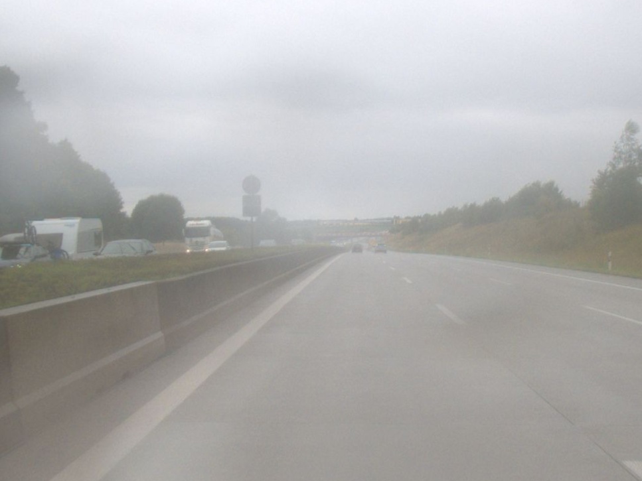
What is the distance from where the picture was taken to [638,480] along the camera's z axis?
6.89 metres

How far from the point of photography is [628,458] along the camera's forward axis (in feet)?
24.2

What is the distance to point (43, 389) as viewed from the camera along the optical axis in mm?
8722

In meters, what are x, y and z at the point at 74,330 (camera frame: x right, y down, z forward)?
(-2.16, 0.75, 9.54)

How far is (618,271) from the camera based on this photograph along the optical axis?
163ft

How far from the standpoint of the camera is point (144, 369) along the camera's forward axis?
12.2 m

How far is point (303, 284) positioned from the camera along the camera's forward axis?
115 ft

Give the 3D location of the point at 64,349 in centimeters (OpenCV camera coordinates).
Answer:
(-220, 90, 938)

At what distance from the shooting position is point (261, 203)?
143 ft

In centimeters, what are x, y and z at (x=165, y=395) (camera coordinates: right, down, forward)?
(-147, 140, 1025)

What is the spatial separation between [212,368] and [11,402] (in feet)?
15.6

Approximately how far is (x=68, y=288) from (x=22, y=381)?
812 cm

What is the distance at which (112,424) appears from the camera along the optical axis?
28.9ft

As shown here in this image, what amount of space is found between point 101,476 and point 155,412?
256 centimetres

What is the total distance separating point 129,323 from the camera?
38.5 feet
